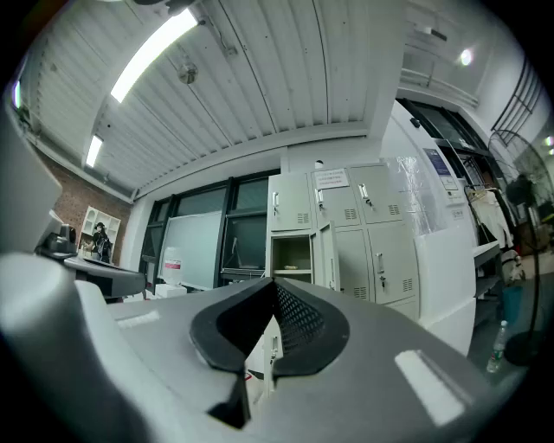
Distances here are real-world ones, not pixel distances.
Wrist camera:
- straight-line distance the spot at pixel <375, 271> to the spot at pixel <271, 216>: 2.3 ft.
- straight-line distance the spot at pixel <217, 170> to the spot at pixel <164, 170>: 4.8 ft.
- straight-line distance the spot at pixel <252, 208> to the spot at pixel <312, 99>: 5.3 ft.
